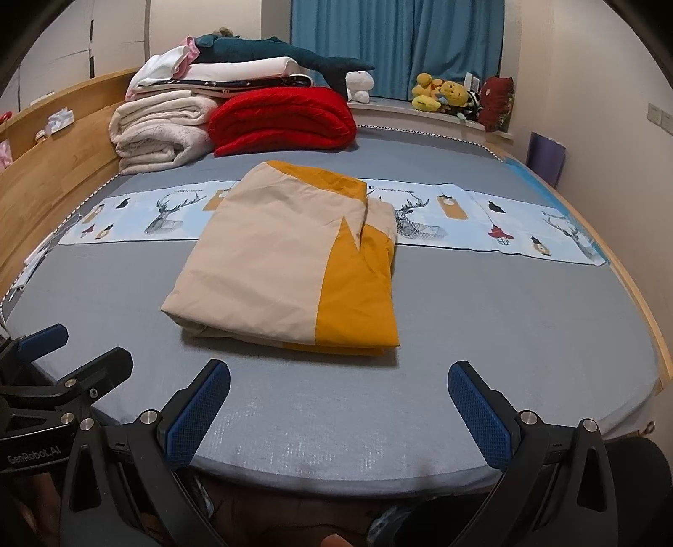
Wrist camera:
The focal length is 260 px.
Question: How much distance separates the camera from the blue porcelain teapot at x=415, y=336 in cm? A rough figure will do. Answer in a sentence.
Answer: I can't tell, because I don't see any blue porcelain teapot.

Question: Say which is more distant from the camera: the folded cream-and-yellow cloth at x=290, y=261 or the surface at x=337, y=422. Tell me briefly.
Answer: Probably the folded cream-and-yellow cloth at x=290, y=261.

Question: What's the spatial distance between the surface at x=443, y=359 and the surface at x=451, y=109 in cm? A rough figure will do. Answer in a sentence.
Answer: I'd say 152 cm.

